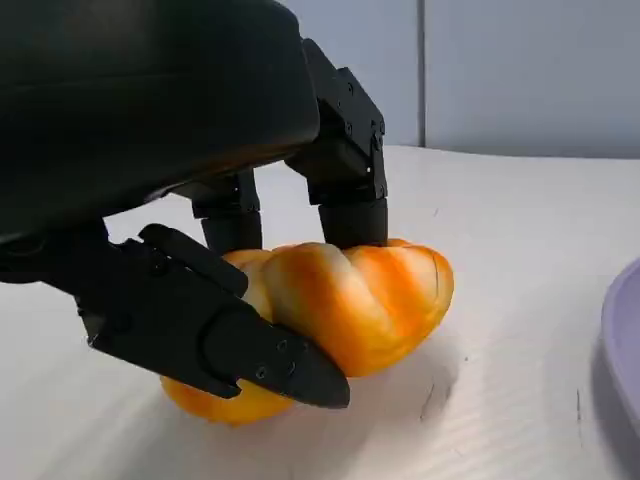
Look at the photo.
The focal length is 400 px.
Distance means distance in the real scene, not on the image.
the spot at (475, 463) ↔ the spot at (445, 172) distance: 281 millimetres
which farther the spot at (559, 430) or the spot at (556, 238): the spot at (556, 238)
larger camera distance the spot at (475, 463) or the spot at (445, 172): the spot at (445, 172)
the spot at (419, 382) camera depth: 158 millimetres
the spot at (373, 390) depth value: 157 millimetres
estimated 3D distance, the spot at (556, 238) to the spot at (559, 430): 142 millimetres
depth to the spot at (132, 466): 139 millimetres
